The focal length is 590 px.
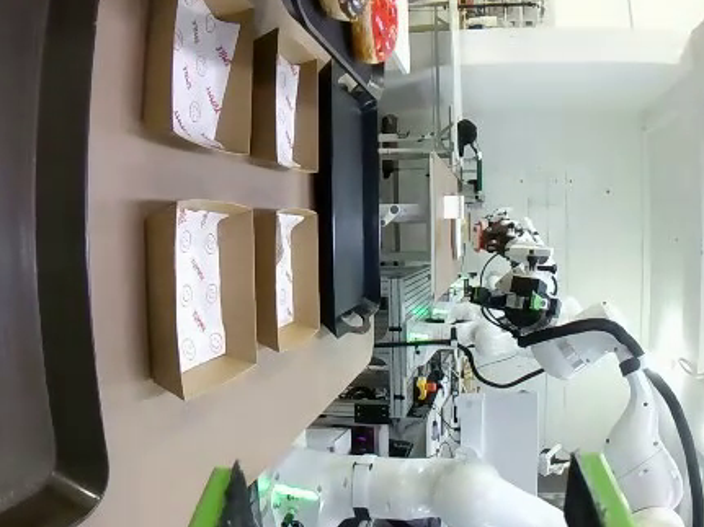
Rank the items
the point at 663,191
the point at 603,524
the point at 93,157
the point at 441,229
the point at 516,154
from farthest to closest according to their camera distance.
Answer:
the point at 516,154 → the point at 663,191 → the point at 441,229 → the point at 93,157 → the point at 603,524

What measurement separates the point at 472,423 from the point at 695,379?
212.3cm

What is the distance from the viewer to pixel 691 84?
3612 millimetres

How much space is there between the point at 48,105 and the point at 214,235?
0.767ft

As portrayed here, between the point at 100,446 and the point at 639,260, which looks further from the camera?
the point at 639,260

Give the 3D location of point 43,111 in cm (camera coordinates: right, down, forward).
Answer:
(-17.7, -8.6, 29.9)

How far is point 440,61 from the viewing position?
3.96 m

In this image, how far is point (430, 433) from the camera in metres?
2.54

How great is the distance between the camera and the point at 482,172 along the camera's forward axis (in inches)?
179.27

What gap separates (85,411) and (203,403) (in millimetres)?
180

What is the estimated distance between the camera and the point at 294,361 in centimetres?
70.7

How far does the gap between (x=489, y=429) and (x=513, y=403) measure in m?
0.17

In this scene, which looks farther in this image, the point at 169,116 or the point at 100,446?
the point at 169,116

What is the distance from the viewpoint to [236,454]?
53.9cm

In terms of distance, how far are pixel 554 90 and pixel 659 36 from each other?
93.2cm

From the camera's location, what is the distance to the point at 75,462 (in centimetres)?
31.2

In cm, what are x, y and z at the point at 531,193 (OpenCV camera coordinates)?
(141.2, -56.1, 450.5)

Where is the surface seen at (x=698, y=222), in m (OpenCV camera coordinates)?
(2.541, -0.316, 3.840)

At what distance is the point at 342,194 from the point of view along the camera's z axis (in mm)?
895

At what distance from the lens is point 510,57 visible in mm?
4044

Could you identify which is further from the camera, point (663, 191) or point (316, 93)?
point (663, 191)

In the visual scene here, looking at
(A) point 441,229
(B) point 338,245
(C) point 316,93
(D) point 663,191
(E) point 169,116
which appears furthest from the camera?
(D) point 663,191

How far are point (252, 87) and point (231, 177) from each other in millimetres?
112
